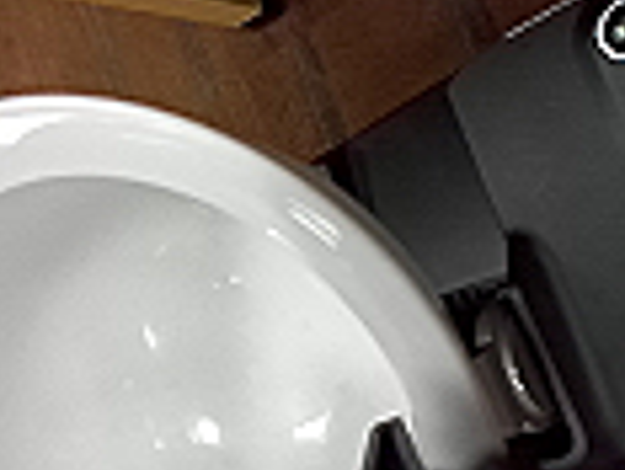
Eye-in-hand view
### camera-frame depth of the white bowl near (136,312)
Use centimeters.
~17.0 centimeters

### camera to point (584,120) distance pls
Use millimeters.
~410 millimeters

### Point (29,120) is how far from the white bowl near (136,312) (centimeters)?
~6.9 centimeters

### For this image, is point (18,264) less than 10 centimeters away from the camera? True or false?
false

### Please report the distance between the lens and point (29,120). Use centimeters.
~13.4 centimeters

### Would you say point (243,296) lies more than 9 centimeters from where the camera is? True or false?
true

